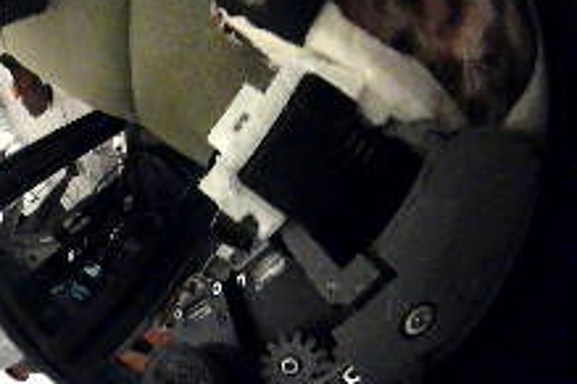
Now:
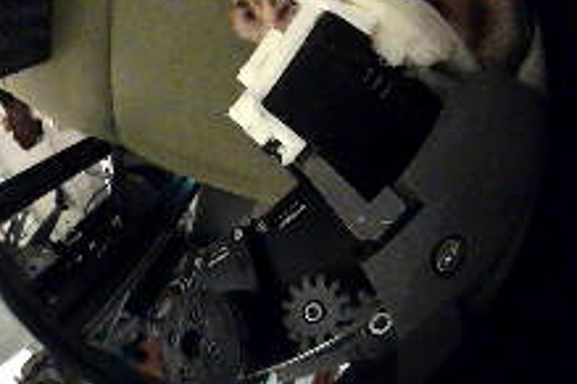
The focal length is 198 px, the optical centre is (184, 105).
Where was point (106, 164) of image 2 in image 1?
[119, 141]
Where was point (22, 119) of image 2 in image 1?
[30, 85]
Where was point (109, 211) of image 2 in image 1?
[121, 190]
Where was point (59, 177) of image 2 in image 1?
[63, 158]
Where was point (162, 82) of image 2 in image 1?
[218, 41]
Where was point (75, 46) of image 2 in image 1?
out of view
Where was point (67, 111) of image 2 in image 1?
[71, 80]
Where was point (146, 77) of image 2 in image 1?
[190, 31]
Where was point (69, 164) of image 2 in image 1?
[74, 145]
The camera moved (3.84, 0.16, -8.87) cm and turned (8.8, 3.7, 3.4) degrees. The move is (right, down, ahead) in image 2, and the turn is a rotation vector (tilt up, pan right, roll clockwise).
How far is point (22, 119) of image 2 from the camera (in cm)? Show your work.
In image 1: (30, 85)
Lens distortion: too large to triangulate
Depth ~ 104.5 cm
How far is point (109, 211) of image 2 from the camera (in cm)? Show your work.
In image 1: (121, 190)
Lens distortion: too large to triangulate
Depth ~ 54.8 cm
